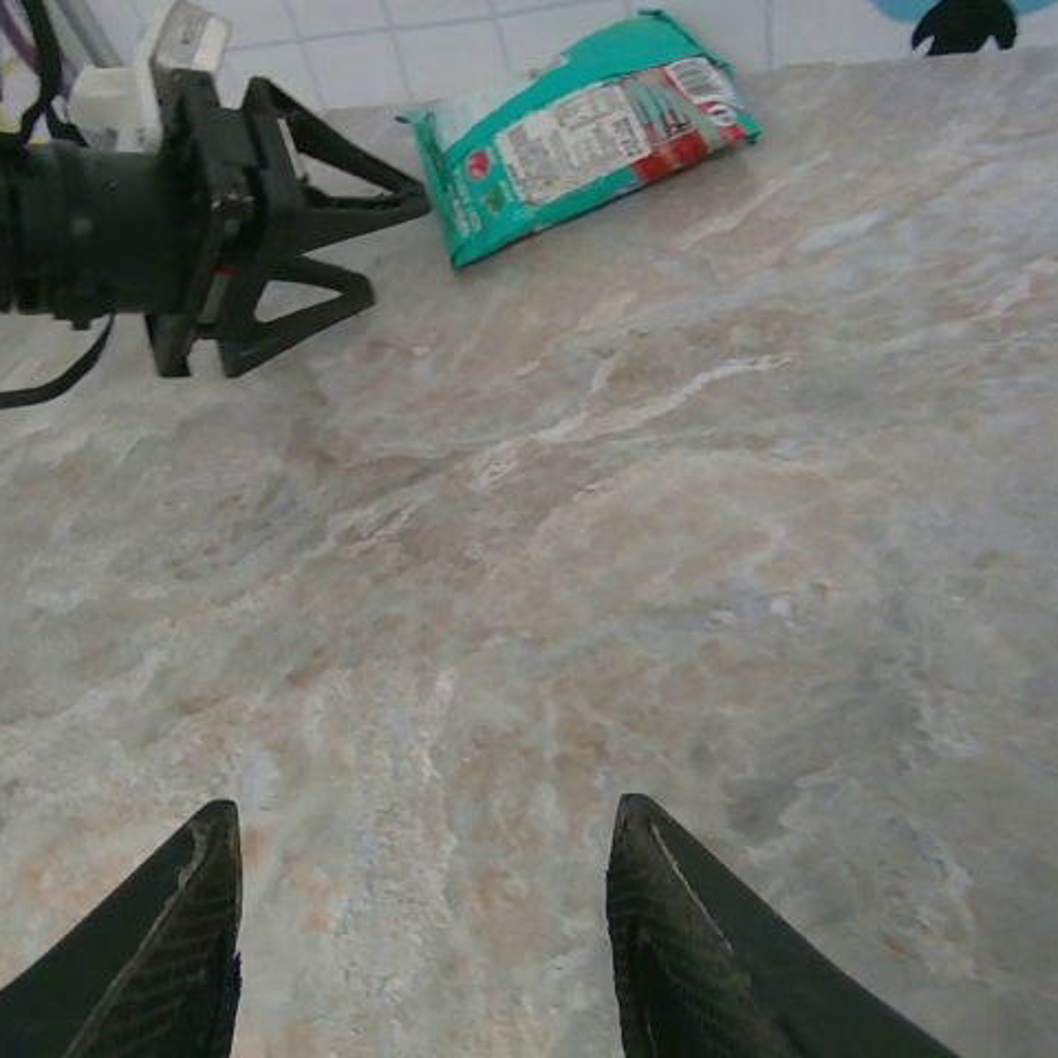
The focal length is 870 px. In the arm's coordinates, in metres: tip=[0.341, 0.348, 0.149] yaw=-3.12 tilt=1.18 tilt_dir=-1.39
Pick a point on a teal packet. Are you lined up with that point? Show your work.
Teal packet: pixel (633, 104)
Spot straight below the gripper: (639, 1055)
Offset right in the picture: about 0.061 m
Offset up in the picture: about 0.353 m
Picture right, in the arm's axes = (cos(yaw), sin(yaw)) = (cos(-3.12), sin(-3.12)) = (-1.000, -0.022)
Picture up, in the arm's axes = (-sin(yaw), cos(yaw)) = (0.022, -1.000)
Move = offset right * picture right + offset up * picture up = 0.061 * (-1.000, -0.022) + 0.353 * (0.022, -1.000) = (-0.053, -0.354) m
New position = tip + move = (0.341, 0.348) + (-0.053, -0.354) = (0.288, -0.006) m
Distance to move = sqrt((-0.053)^2 + (-0.354)^2) = 0.358 m
Lined up (within 0.02 m)? 0.358 >= 0.02, so no
